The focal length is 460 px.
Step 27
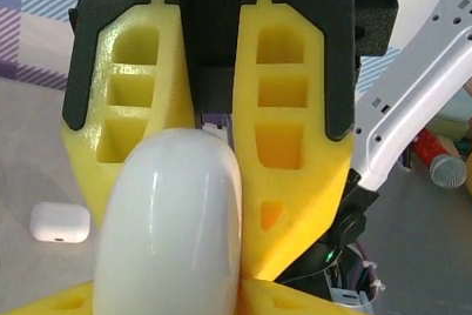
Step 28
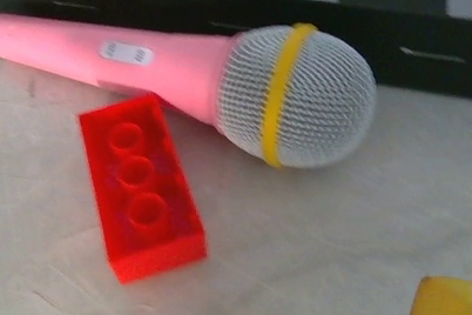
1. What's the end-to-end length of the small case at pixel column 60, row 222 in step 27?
around 2.3 in
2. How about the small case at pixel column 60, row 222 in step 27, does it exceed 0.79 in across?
yep
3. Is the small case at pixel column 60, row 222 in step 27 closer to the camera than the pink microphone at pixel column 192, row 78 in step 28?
nope
